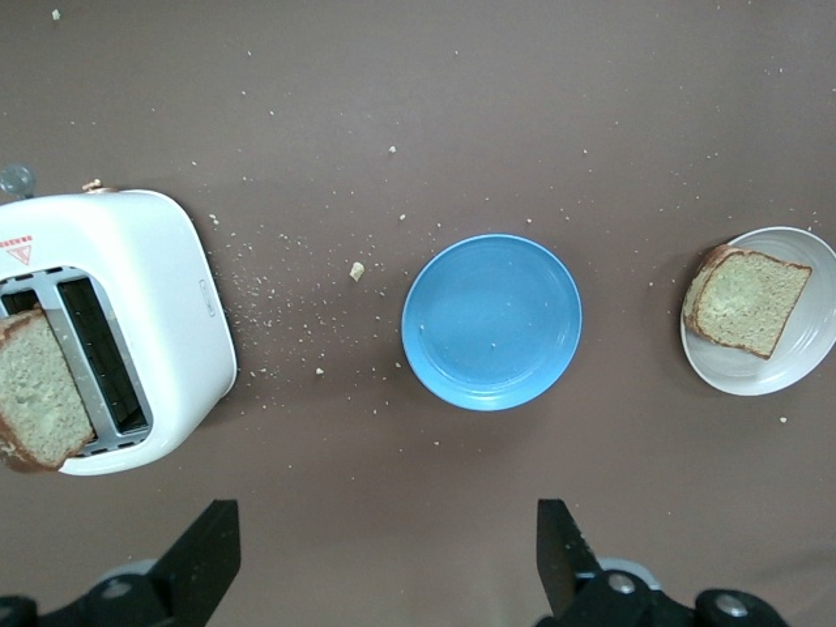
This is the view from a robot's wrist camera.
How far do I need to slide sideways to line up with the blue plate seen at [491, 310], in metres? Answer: Just about 0.087 metres to the right.
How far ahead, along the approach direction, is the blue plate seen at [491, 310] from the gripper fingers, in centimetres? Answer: 40.4 centimetres ahead.
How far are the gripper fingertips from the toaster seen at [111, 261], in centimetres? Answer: 32.0 centimetres from the fingertips.
